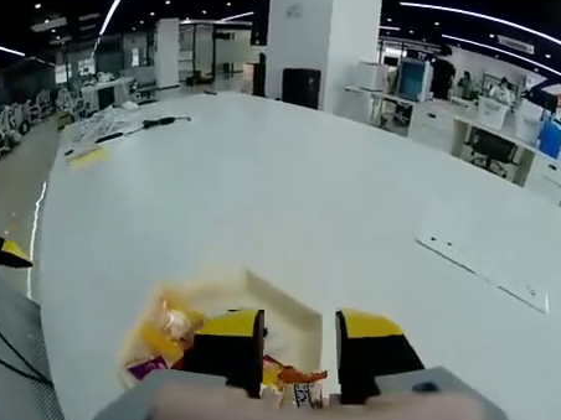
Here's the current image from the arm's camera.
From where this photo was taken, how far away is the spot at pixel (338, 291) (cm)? It's 32.5 cm away.
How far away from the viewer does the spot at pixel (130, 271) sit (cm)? Somewhere near 33.0 cm.
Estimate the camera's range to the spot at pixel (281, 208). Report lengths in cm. The spot at pixel (281, 208) sits about 48.4 cm away.
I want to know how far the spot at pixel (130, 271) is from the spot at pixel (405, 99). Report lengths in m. Around 2.387 m, point to point.
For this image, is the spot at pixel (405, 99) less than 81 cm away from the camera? no
